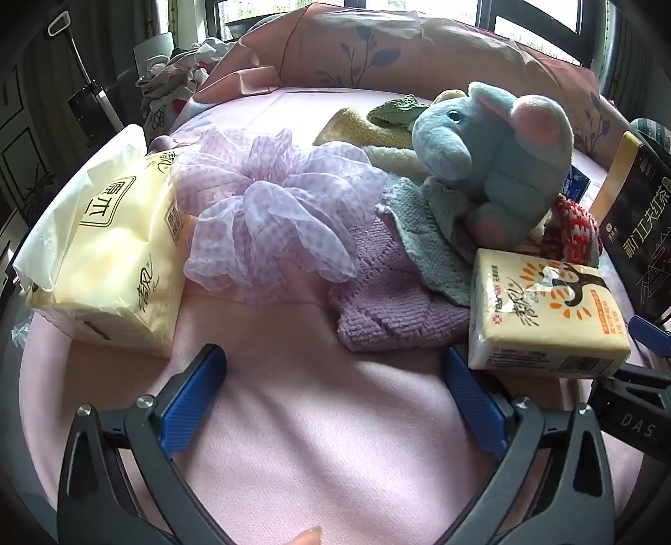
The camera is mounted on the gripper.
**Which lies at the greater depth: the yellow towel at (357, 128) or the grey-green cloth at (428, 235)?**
yellow towel

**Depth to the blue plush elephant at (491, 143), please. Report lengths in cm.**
10.4

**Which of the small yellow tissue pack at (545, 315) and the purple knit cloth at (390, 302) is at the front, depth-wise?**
small yellow tissue pack

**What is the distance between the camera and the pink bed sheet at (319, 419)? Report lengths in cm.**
8.6

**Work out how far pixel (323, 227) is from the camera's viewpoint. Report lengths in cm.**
9.1

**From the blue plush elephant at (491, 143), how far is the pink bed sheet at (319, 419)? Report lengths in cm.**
15.3

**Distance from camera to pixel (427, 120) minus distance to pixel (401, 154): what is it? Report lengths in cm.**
-5.4

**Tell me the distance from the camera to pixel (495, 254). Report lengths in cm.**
9.6

